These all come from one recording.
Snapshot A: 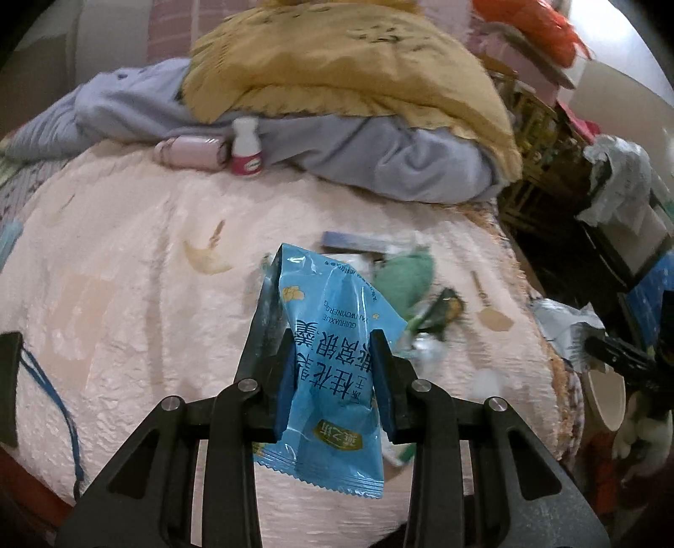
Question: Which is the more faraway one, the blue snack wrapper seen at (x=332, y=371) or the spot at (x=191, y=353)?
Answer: The spot at (x=191, y=353)

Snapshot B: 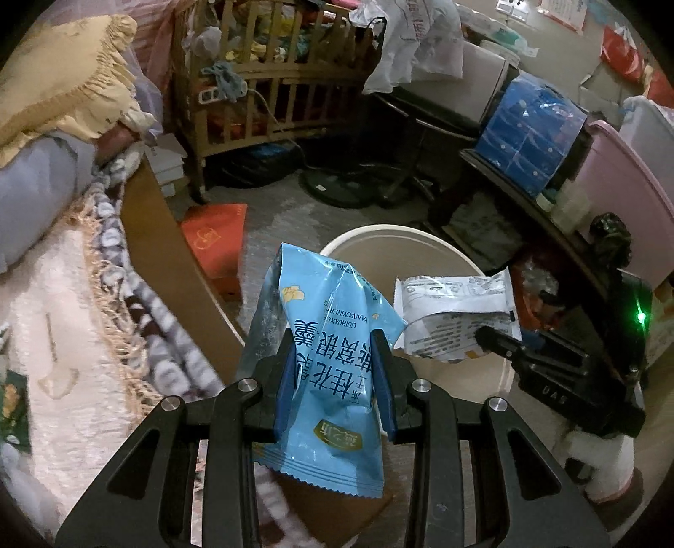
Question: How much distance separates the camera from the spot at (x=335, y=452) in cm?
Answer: 8.7 centimetres

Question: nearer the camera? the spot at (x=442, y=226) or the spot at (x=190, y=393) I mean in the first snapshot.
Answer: The spot at (x=190, y=393)

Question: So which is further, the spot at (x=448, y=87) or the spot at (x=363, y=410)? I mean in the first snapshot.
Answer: The spot at (x=448, y=87)

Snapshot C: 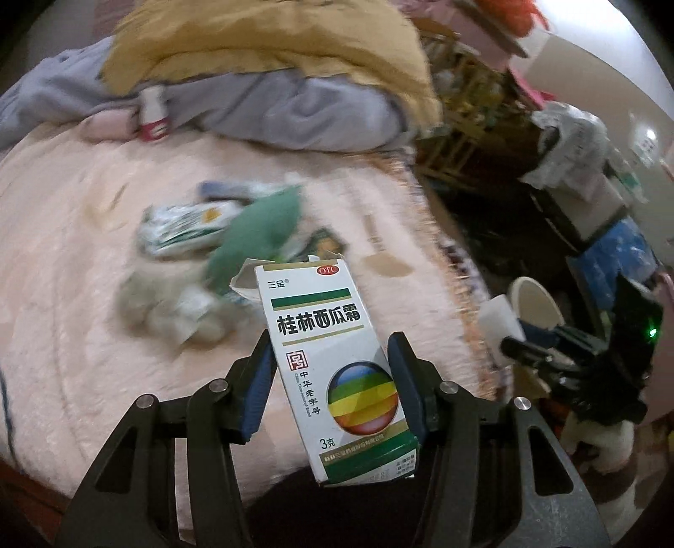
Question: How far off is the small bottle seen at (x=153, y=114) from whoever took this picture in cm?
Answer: 30.7 centimetres

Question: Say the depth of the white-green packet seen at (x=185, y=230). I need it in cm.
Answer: 25.6 centimetres

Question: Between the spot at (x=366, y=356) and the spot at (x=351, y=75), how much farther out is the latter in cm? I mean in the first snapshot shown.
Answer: 21.2 centimetres

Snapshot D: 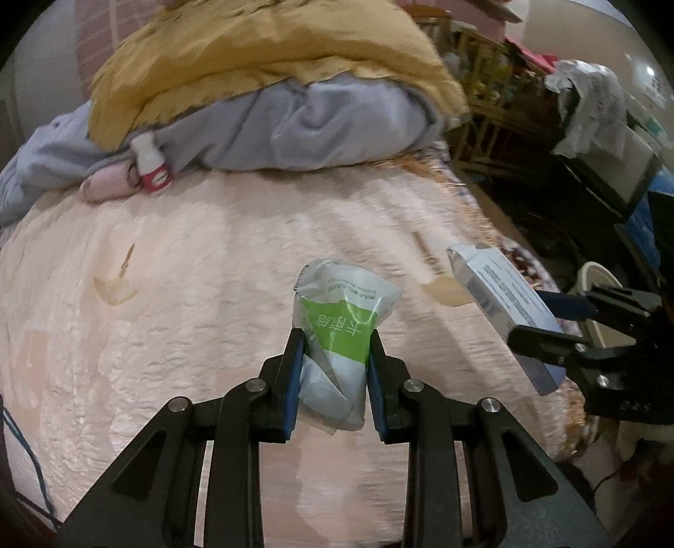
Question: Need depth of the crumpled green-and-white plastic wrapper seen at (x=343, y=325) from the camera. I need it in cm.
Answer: 10.5 centimetres

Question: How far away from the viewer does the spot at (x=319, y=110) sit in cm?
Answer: 26.9 centimetres

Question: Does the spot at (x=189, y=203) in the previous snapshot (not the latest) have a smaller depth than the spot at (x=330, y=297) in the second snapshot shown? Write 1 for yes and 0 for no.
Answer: 0

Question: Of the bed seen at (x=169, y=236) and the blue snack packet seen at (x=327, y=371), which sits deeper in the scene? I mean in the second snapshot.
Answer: The bed

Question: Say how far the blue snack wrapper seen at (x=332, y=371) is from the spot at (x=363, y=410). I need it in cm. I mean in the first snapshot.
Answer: 2.2 centimetres

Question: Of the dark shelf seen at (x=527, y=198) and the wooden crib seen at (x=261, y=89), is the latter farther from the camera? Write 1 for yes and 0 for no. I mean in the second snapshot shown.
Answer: 1

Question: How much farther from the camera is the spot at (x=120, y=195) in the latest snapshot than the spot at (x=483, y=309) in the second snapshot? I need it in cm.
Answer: 14.2 centimetres

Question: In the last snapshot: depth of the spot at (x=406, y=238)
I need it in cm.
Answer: 28.5 centimetres

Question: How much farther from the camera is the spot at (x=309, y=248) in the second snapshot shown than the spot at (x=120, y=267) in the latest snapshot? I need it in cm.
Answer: 65.6 centimetres

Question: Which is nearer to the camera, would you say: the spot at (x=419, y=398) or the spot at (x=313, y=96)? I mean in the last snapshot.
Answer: The spot at (x=419, y=398)

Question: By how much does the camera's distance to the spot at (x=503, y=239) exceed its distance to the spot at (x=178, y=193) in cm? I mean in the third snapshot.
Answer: 102.0 centimetres

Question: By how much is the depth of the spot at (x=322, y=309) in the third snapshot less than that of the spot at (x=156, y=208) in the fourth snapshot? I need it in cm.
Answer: 20.1 centimetres

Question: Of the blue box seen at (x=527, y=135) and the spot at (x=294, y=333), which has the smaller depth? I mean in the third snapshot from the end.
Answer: The spot at (x=294, y=333)

